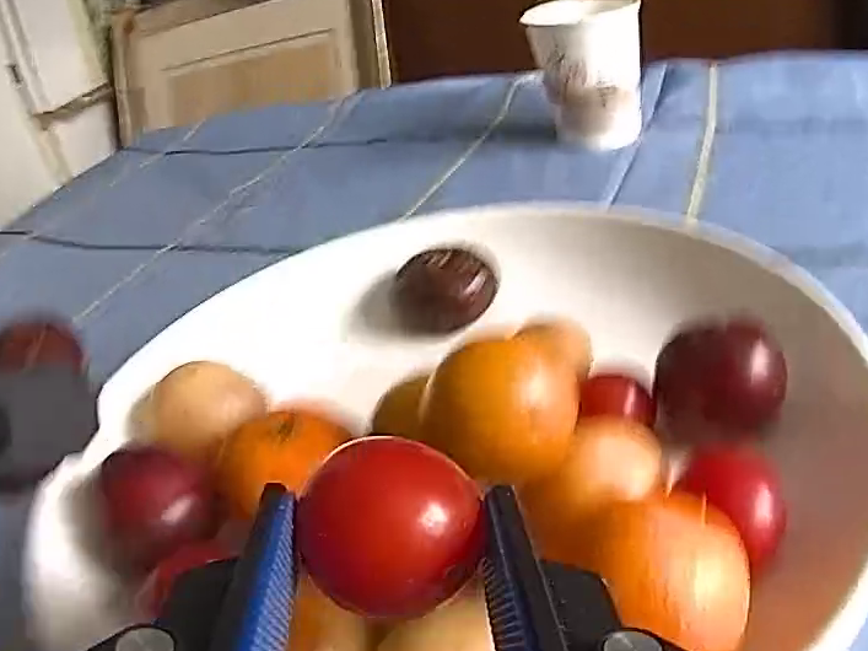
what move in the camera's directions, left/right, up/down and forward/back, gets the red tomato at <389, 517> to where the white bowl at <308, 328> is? 0.034 metres to the left / 0.025 metres up / 0.202 metres forward
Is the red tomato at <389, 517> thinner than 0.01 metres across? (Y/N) N
